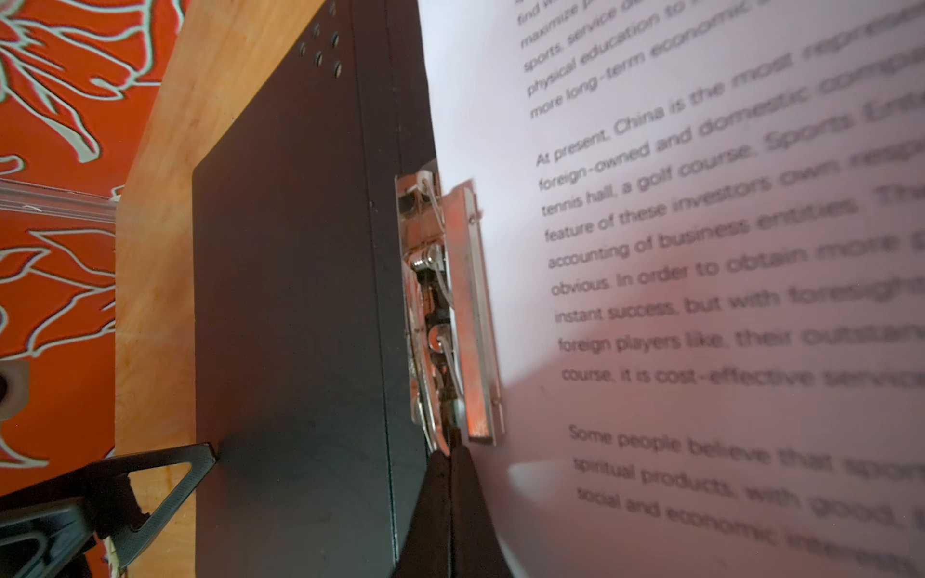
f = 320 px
An arrow in the image starts at the printed page and ends at the metal spine clip. Ignoring vertical movement, which way does it point, left or right?
A: left
B: right
A
If the photo is rotated 180 degrees, on which side of the metal spine clip does the printed page appear, left or right?
A: left
B: right
A
To touch the metal spine clip, would the camera have to travel farther than the printed page is from it?
A: no
B: yes
B
